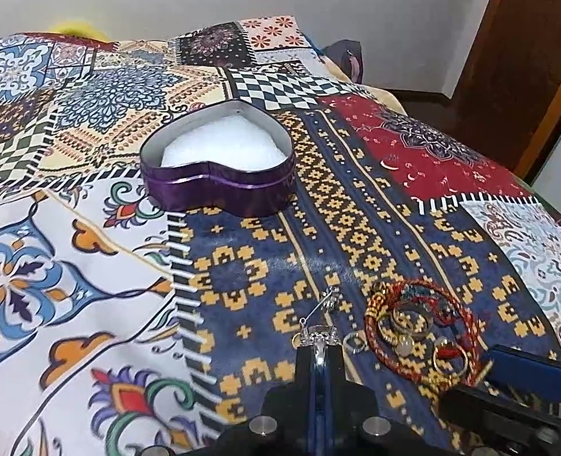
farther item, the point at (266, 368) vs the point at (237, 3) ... point at (237, 3)
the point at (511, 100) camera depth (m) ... 1.490
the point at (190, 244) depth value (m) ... 0.196
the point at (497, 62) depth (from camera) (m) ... 1.513
